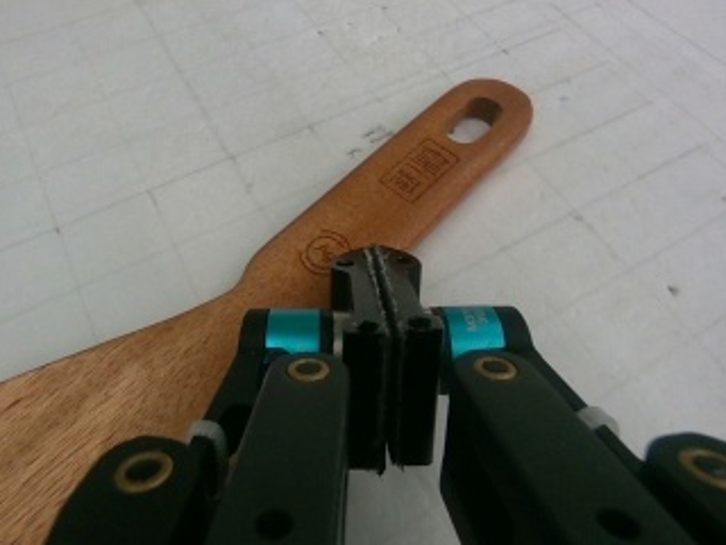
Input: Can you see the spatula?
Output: Yes.
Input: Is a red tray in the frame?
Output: No.
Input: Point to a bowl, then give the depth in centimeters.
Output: I can't find the bowl in this picture.
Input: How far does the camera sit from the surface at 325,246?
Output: Approximately 9.8 cm.
